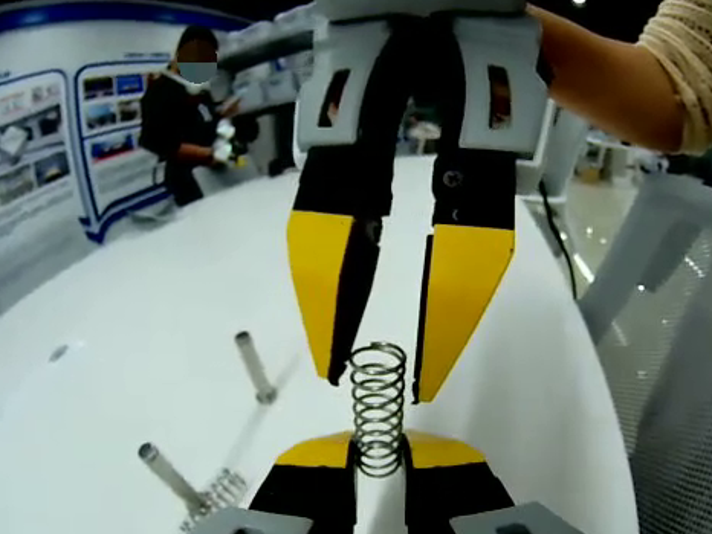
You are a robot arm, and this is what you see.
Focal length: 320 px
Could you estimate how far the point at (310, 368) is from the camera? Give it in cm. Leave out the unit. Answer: 25.0
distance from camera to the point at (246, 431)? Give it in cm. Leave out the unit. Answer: 19.4
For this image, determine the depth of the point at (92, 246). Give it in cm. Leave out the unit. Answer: 163.8
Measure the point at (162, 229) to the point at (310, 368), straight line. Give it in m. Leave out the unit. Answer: 0.823
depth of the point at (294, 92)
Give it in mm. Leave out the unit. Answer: 2214
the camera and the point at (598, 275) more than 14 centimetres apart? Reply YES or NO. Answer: YES
